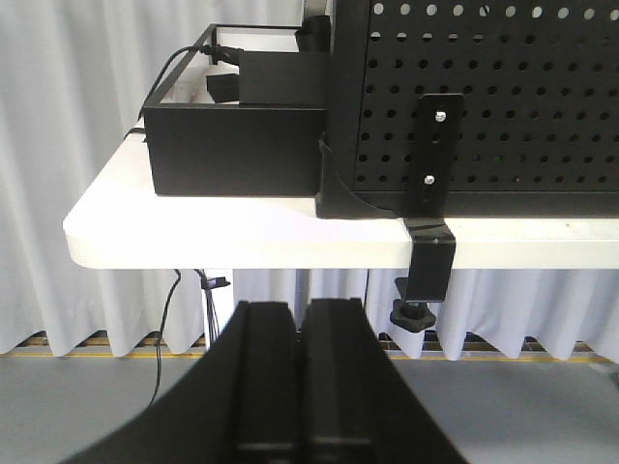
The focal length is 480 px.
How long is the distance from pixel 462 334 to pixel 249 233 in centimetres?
116.1

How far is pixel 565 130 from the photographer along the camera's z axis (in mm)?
325

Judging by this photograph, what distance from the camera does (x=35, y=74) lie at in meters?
1.027

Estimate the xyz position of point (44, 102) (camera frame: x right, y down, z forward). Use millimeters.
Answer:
(-555, -237, 1054)

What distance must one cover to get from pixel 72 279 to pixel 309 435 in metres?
1.367

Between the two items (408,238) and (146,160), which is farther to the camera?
(146,160)

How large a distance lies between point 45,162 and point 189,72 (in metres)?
0.805

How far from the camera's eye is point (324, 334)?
0.101 metres

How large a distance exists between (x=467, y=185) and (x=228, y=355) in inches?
11.47

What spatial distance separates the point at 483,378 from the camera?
1.337 m

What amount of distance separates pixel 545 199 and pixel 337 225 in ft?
0.504

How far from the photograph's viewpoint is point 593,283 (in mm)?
1288

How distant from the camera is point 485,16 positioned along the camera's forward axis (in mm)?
289

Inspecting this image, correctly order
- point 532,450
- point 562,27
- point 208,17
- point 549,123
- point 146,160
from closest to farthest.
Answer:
point 562,27
point 549,123
point 146,160
point 208,17
point 532,450

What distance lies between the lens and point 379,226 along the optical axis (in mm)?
348

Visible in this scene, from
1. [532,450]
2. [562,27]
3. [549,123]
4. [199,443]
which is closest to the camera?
[199,443]

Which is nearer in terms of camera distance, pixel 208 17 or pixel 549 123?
pixel 549 123

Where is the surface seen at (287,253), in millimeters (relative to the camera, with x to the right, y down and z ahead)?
(-7, 30, 337)

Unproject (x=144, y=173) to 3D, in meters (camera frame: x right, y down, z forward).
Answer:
(-0.132, -0.033, 0.415)

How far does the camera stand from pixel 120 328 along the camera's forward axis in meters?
1.302

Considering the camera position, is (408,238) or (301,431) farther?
(408,238)

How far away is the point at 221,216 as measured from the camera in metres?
0.358

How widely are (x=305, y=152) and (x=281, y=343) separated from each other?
0.903 ft
